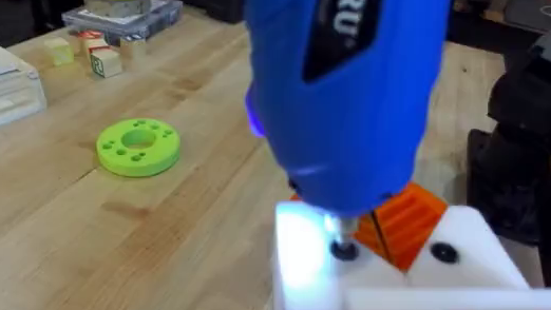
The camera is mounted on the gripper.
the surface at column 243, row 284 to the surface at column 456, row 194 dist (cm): 27.7
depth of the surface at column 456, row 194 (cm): 45.2
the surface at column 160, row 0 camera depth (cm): 74.7
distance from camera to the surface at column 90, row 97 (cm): 50.8
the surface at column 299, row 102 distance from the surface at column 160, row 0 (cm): 76.6
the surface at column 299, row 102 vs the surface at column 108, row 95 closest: surface at column 299, row 102
